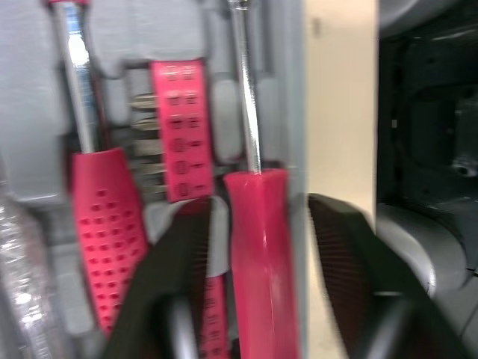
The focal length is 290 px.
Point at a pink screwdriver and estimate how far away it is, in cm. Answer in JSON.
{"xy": [261, 262], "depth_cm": 9.5}
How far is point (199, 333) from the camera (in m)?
0.067
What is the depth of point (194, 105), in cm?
9.7
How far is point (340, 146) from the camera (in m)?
0.126
